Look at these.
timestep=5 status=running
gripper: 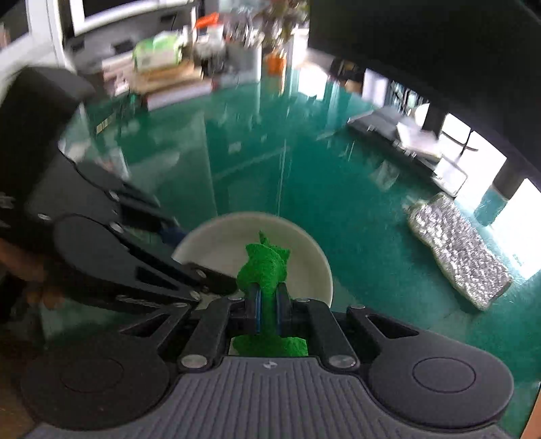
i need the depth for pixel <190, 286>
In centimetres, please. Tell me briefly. Looking through the camera, pixel <190, 286> is about 15.2 cm away.
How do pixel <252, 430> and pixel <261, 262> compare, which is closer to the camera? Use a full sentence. Pixel <252, 430> and pixel <261, 262> differ in depth, and the closer of them is pixel <252, 430>.
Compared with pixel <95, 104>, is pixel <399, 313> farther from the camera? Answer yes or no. no
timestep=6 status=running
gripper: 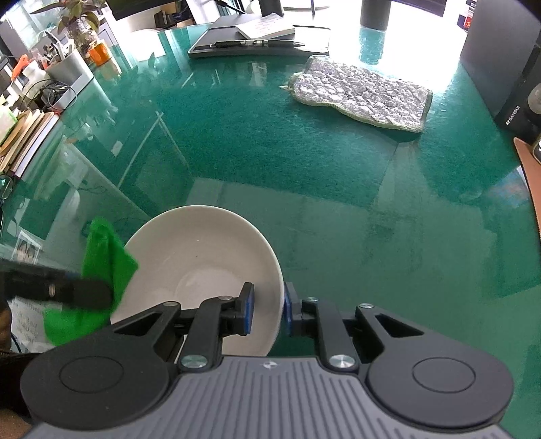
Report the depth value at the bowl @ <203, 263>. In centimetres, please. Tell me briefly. The camera is separated from the bowl @ <203, 263> by 15.5 cm.
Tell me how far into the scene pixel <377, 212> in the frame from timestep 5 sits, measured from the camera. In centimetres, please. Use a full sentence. Pixel <377, 212> in the frame from timestep 5 appears at a camera distance of 28.3 cm.
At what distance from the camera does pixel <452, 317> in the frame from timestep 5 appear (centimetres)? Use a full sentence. Seen from the camera, pixel <452, 317> in the frame from timestep 5 lies at a depth of 19.8 cm.
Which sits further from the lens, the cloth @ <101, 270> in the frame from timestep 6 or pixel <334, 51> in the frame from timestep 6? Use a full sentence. In terms of distance to the camera, between pixel <334, 51> in the frame from timestep 6 and the cloth @ <101, 270> in the frame from timestep 6 the larger belongs to pixel <334, 51> in the frame from timestep 6.
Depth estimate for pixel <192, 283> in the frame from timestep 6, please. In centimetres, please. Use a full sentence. The distance between the lens and pixel <192, 283> in the frame from timestep 6 is 15.3 cm.
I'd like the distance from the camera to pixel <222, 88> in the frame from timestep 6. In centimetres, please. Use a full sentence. The range from the camera to pixel <222, 88> in the frame from timestep 6 is 28.7 cm.
